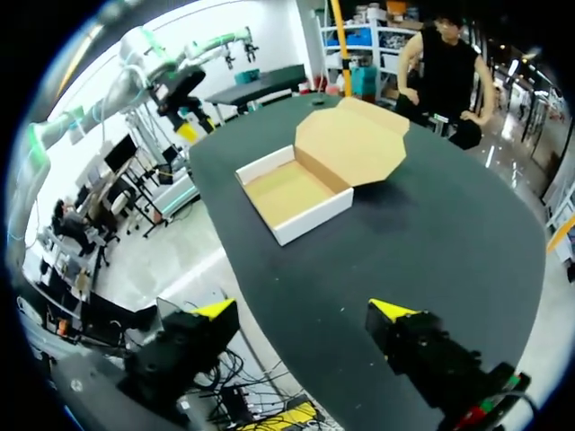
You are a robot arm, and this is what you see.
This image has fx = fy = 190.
[request] Find the depth of point (437, 147). Measure in m.
[reply] 0.398
[request] Tell me the distance from the viewpoint to the box at (292, 192). Measure in m.
[reply] 0.361
[request] Tell me the distance from the camera to point (419, 239). Measure in m.
[reply] 0.260
[request] Give an estimate of the distance between the box at (292, 192) and point (377, 325). Measure in m.
[reply] 0.306
[request] Estimate the distance between the camera and point (381, 101). Measure in m.
[reply] 2.224
[request] Need depth of point (432, 115) from the camera. Measure in m.
[reply] 0.917
